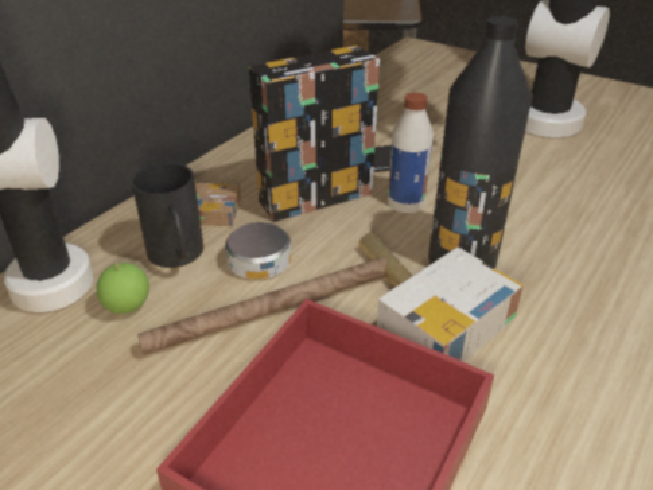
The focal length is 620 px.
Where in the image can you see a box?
(314, 129)

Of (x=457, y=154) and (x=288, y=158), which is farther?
(x=288, y=158)

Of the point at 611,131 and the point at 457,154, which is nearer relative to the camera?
the point at 457,154

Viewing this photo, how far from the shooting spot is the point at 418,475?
22.34 inches

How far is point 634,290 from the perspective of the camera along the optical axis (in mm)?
772

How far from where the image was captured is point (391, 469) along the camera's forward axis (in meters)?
0.57

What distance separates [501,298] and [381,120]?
1.806 ft

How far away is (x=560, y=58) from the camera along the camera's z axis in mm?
1019

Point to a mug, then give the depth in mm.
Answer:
[168,214], 750 mm

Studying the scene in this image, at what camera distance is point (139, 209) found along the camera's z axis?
757 mm

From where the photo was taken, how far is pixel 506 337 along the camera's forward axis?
2.322 feet

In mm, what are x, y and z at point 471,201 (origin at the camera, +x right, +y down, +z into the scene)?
(166, -51, 712)

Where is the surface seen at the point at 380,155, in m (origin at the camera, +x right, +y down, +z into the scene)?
(0.088, -0.148, 1.018)

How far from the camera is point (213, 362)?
673 millimetres

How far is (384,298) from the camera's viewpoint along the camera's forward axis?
0.68 metres

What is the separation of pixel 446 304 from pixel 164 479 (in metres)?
0.33

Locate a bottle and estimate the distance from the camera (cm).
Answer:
(411, 156), 84.4 cm

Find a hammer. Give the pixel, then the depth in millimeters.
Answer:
(280,298), 722 millimeters

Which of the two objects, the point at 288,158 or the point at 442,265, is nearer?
the point at 442,265

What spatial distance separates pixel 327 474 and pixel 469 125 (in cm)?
38.0

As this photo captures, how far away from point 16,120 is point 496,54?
0.49 metres
